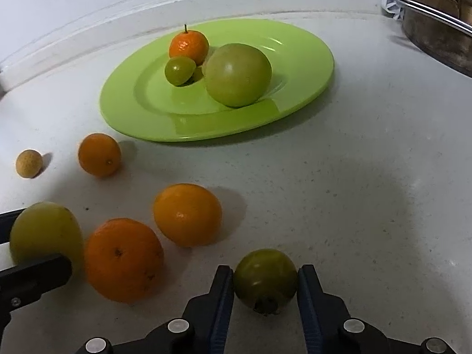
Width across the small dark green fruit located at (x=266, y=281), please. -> 0.027 meters
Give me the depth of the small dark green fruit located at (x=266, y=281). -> 0.109 meters
